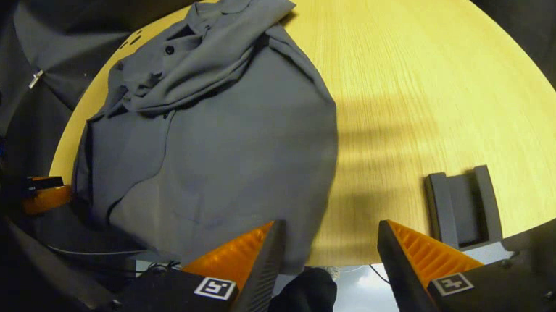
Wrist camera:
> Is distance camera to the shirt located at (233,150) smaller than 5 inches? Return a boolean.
False
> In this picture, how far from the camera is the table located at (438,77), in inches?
7.9 inches
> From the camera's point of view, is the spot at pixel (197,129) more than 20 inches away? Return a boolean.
False
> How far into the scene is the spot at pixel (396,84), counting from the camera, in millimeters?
219 millimeters
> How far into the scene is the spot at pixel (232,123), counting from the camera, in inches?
10.4 inches
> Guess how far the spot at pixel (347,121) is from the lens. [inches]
8.7 inches
